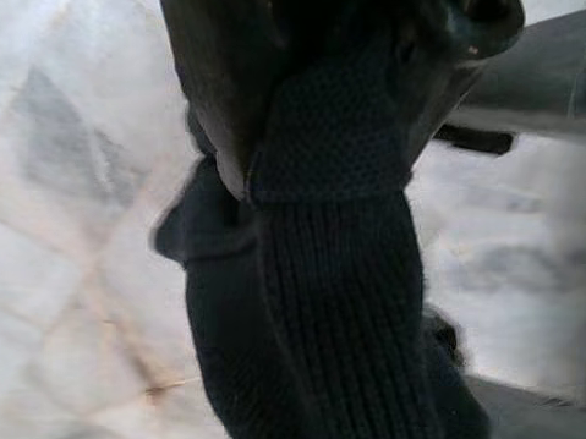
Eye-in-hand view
Checking the point at 546,300 against the point at 107,78, the one with less depth is the point at 107,78.
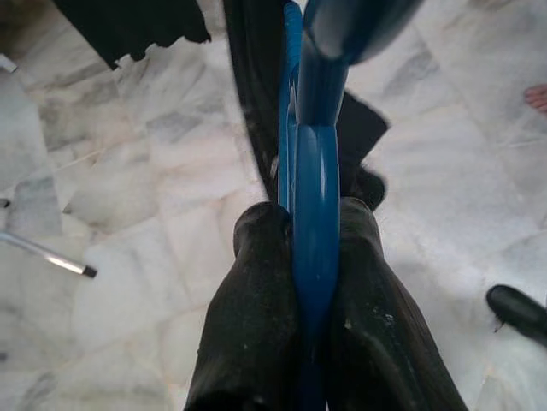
Checking the point at 138,320 against the point at 531,216, the one with less depth is the point at 531,216.
